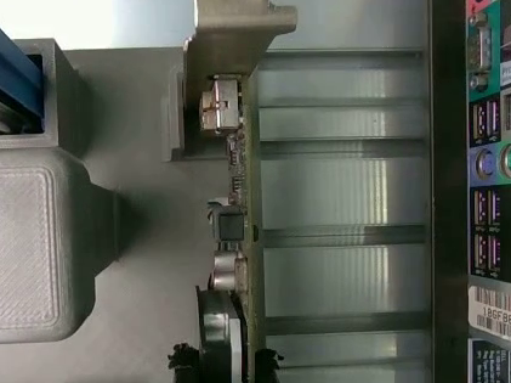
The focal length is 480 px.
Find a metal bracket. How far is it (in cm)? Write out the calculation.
Pixel: (239, 23)
Edges: (196, 32), (289, 32)
Apparent span = 289 - 196 = 93 px
Actual span: about 1.9 cm
Distance from the camera = focal length * actual span / apparent span = 480 * 1.9 / 93 = 9.8 cm
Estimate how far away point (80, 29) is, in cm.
21.2
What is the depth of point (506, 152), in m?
0.177
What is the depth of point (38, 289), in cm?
6.9
